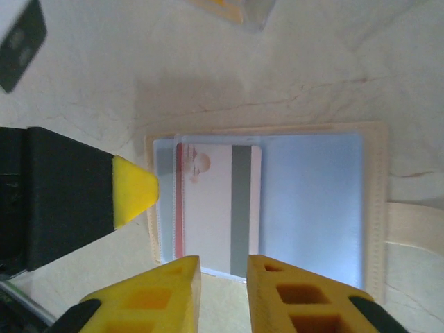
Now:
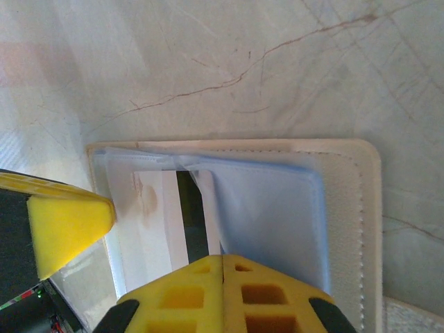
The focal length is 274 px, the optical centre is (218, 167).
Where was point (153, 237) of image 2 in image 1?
[204, 201]
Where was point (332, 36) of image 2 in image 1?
[347, 84]
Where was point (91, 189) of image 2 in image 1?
hidden
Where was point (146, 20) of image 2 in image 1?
[228, 58]
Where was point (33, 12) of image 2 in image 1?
[99, 31]
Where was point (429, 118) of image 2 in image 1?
[386, 122]
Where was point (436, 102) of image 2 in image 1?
[388, 115]
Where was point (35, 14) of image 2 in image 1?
[100, 32]
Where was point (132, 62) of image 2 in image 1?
[208, 80]
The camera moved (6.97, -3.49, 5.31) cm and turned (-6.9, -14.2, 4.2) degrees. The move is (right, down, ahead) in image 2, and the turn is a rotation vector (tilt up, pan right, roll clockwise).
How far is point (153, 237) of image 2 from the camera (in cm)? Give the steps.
In image 1: (204, 201)
Lens distortion: small
Without the rotation = (204, 201) rotated by (6.9, 14.2, -4.2) degrees = (274, 166)
Shift in x = 274 - 153 = 121 px
Pixels from centre = 274 - 218 = 56 px
Depth = (focal length × move right - pixels from centre × move ahead) / shift = (274 × 6.97 - 56 × 5.31) / 121 = (1909.78 - 297.36) / 121 = 1612.42 / 121 = 13.3 cm
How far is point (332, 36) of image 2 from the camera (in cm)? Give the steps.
In image 1: (347, 84)
Lens distortion: small
Without the rotation = (347, 84) rotated by (6.9, 14.2, -4.2) degrees = (444, 14)
Shift in x = 444 - 332 = 112 px
Pixels from centre = 444 - 218 = 226 px
Depth = (focal length × move right - pixels from centre × move ahead) / shift = (274 × 6.97 - 226 × 5.31) / 112 = (1909.78 - 1200.06) / 112 = 709.72 / 112 = 6.3 cm
